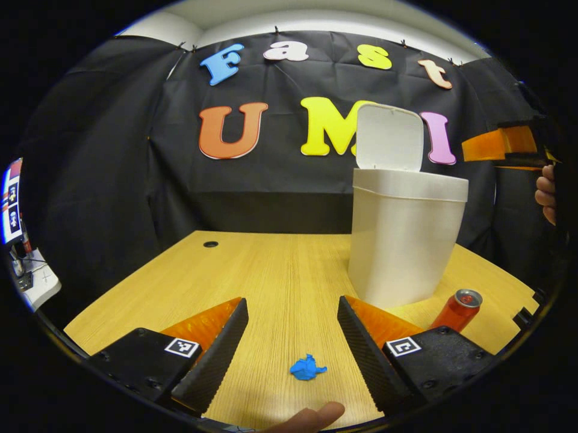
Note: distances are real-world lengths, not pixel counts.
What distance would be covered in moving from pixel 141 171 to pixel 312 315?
2.863 ft

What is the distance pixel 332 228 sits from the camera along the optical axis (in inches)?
28.26

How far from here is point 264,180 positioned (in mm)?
694

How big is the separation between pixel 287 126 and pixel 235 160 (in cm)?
24.7

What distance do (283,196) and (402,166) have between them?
0.432 meters

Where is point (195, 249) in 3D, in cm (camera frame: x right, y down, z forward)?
(-29.5, 11.7, 54.6)

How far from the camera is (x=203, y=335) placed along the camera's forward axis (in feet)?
0.268

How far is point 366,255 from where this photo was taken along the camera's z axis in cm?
29.5

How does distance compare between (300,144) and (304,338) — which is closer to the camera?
(304,338)

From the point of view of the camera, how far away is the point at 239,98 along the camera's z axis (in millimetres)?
647

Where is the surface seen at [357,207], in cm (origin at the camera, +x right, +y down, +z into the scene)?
(12.9, -1.9, 34.7)

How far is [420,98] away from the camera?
23.46 inches

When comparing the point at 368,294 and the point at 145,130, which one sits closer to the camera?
the point at 368,294

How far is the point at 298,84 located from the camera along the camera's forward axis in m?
0.625

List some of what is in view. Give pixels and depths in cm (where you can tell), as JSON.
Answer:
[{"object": "screen", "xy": [13, 210]}, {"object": "white desktop bin", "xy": [406, 240], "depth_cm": 23.8}, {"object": "red pop can", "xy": [457, 310]}, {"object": "small blue crumpled paper", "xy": [306, 367], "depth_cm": 16.5}, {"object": "wooden table", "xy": [273, 270], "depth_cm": 43.9}]

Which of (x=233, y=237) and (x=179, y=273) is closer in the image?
(x=179, y=273)

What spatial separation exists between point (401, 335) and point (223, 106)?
901 mm

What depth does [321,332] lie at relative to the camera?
0.776ft
